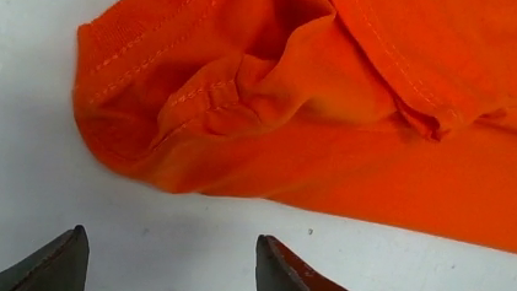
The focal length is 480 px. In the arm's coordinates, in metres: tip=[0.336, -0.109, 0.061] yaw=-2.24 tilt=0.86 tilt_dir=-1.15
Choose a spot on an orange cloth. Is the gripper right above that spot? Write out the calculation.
Orange cloth: at (356, 53)
Spot straight below the gripper: (117, 214)
Gap right in the image ≈ 0.116 m
Gap up in the image ≈ 0.070 m
Image right, in the arm's axes = (cos(yaw), sin(yaw)) = (cos(-2.24), sin(-2.24)) = (-0.620, -0.784)
Image up, in the arm's axes = (-sin(yaw), cos(yaw)) = (0.784, -0.620)
Move = gap right × image right + gap up × image up = 0.116 × (-0.620, -0.784) + 0.070 × (0.784, -0.620) = (-0.017, -0.134) m
New position = tip + move = (0.336, -0.109) + (-0.017, -0.134) = (0.319, -0.243) m
Length of the move = √((-0.017)² + (-0.134)²) = 0.135 m
Lined up (within 0.02 m)? 0.135 ≥ 0.02, so no
